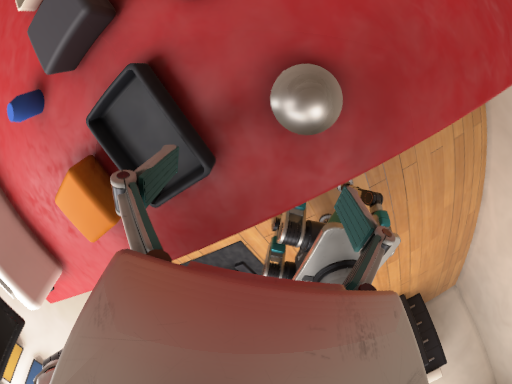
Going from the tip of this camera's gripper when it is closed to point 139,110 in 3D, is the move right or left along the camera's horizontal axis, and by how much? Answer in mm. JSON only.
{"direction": "left", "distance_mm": 122}

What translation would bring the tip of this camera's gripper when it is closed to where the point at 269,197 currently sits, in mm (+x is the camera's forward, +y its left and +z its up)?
(57, -10, -18)

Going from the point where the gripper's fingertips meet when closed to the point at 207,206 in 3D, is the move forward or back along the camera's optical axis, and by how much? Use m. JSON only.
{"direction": "forward", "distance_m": 0.067}

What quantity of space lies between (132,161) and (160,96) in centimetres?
8.9

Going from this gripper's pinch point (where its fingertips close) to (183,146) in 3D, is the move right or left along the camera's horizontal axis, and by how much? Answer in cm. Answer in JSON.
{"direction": "left", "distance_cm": 7.7}

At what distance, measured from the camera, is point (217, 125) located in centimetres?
18.8

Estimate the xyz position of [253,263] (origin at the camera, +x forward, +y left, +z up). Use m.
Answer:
(1.419, 0.018, -0.512)

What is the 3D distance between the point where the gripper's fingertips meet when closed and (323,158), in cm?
7.4

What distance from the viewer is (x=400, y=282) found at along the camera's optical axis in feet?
5.38

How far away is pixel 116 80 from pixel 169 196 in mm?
128

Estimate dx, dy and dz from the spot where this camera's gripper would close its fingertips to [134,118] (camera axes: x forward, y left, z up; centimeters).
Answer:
(0.6, 13.0, 6.3)

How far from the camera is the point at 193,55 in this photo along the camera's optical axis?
0.15 meters

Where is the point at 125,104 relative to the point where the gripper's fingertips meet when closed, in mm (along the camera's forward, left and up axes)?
(-3, 139, 78)

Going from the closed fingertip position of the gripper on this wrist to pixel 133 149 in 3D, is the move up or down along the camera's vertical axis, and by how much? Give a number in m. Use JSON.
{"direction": "up", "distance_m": 0.034}

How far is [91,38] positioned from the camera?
0.12m

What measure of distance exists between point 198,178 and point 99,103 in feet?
0.42

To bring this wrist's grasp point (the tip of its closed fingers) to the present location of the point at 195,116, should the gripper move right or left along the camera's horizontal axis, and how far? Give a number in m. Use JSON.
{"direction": "left", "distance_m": 0.063}

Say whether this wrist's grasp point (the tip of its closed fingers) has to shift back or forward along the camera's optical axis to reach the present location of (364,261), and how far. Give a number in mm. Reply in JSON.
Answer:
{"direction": "back", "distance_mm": 79}

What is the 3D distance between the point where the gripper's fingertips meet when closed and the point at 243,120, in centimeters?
5.9

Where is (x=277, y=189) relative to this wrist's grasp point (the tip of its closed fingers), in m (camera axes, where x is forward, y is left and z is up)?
(0.052, -0.019, -0.009)
